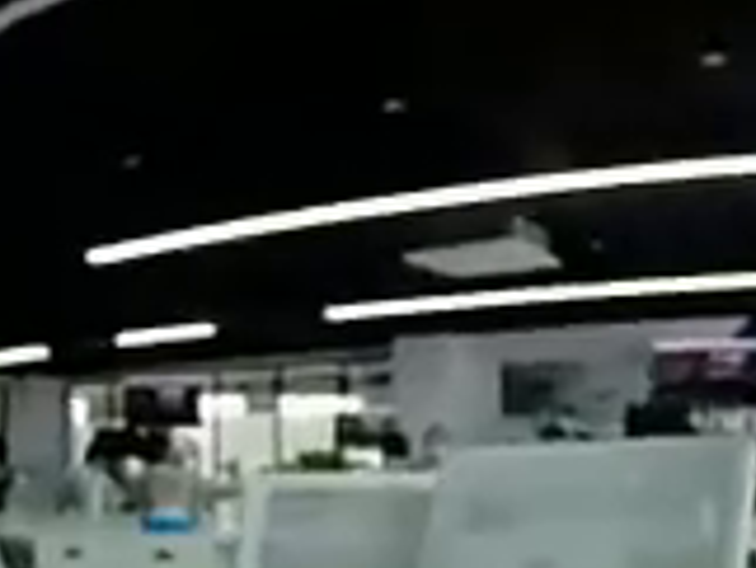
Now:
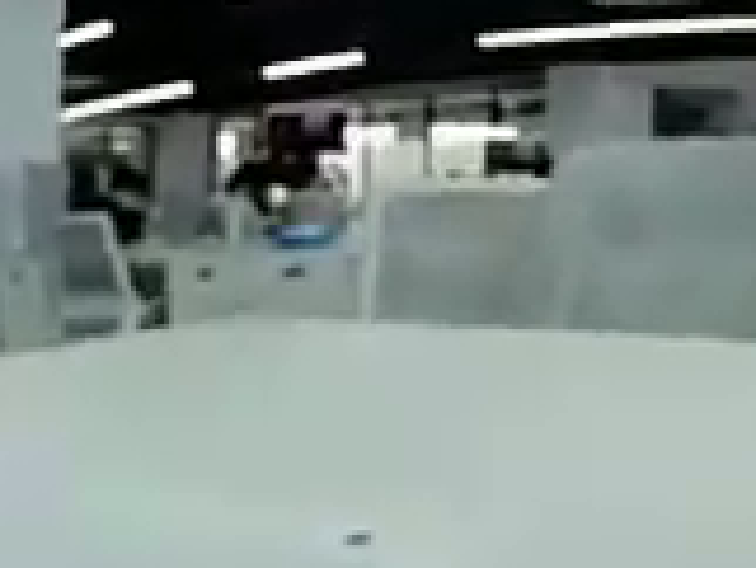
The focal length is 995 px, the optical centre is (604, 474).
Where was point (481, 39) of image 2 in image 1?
[328, 312]
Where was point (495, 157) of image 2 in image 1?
[345, 431]
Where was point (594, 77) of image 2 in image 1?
[440, 349]
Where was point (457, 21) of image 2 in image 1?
[306, 293]
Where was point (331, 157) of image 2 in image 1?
[184, 430]
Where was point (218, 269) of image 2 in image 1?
[86, 549]
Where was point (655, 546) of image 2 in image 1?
out of view
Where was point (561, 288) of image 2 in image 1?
out of view
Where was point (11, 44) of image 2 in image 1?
out of view
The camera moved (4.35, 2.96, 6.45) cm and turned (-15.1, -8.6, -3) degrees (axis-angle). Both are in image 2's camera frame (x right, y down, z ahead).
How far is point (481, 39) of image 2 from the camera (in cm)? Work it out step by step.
Same point in image 1: (328, 312)
Lens distortion: too large to triangulate
Depth: about 458.6 cm
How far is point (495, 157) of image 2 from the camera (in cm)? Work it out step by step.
Same point in image 1: (345, 431)
Lens distortion: too large to triangulate
Depth: about 449.7 cm
